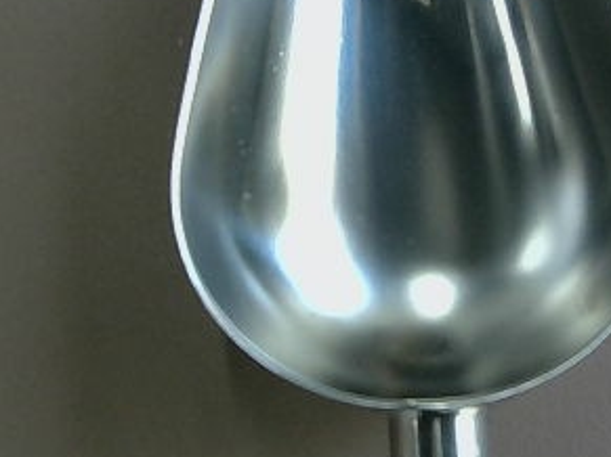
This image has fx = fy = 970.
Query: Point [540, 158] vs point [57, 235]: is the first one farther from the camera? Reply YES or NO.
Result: NO
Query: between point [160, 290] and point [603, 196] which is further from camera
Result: point [160, 290]
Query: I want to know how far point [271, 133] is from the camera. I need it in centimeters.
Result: 20.9
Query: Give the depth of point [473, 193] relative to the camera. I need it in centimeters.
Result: 20.4
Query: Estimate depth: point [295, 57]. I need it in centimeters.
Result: 21.2
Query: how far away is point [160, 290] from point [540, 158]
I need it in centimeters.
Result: 9.5
